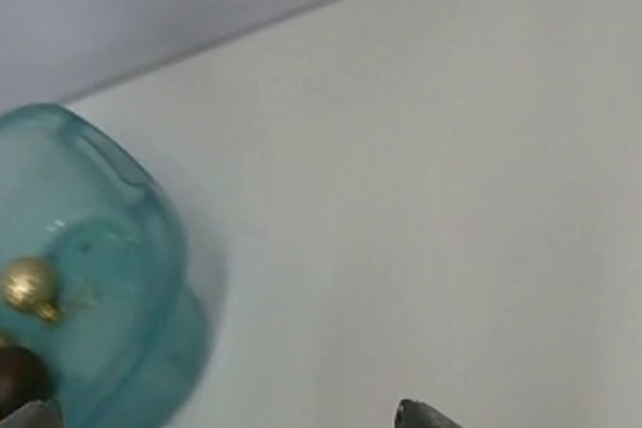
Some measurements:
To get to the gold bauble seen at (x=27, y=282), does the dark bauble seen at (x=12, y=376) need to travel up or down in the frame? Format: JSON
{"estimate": "up"}
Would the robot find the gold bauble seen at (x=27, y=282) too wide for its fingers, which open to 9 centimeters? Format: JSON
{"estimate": false}
